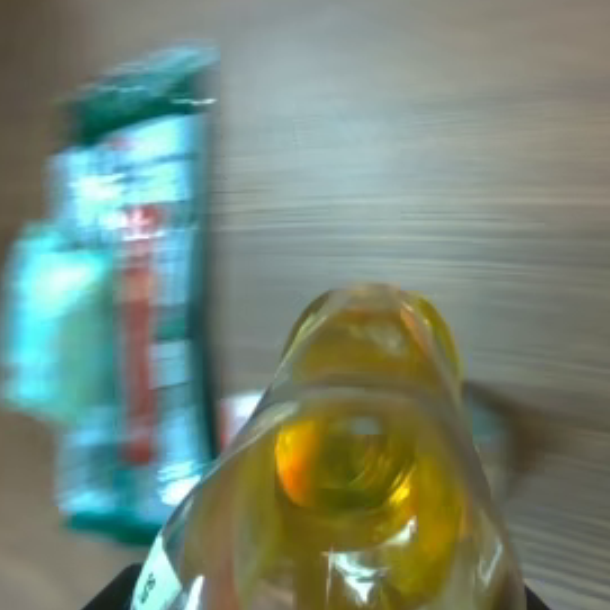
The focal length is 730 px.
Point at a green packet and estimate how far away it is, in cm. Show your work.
Location: (140, 446)
Edge pixels: (135, 62), (139, 541)
Apparent span = √((139 - 135)² + (541 - 62)²) = 479 px
Actual span ≈ 29.6 cm
Depth = focal length × actual span / apparent span = 730 × 29.6 / 479 = 45.1 cm
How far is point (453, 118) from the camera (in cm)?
32.6
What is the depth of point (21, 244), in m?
0.540
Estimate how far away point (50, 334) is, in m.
0.435
